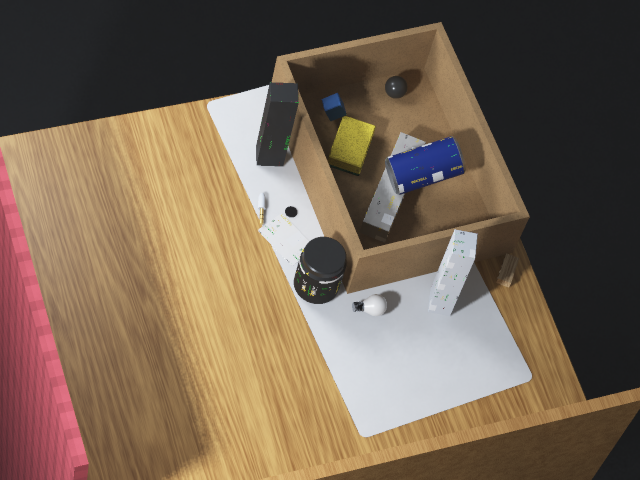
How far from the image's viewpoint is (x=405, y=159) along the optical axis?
125.68 inches

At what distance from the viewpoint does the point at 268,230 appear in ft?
10.549

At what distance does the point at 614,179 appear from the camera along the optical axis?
4.362 metres

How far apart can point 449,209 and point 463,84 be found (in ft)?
0.696

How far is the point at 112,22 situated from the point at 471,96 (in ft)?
4.427

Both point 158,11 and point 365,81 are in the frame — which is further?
point 158,11

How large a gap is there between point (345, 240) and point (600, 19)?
5.486ft

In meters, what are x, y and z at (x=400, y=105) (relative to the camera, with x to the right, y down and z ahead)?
(0.140, -0.234, 3.377)

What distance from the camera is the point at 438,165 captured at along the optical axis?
3.189 metres

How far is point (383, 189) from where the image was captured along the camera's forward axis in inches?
127.57

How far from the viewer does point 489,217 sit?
10.789ft

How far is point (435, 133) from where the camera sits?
11.018ft

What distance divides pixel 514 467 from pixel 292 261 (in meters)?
0.498

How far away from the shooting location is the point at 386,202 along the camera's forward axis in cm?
322.8

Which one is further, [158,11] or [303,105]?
[158,11]

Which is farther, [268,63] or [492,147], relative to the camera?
[268,63]

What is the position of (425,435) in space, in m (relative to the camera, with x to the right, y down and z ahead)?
(0.167, 0.309, 3.073)
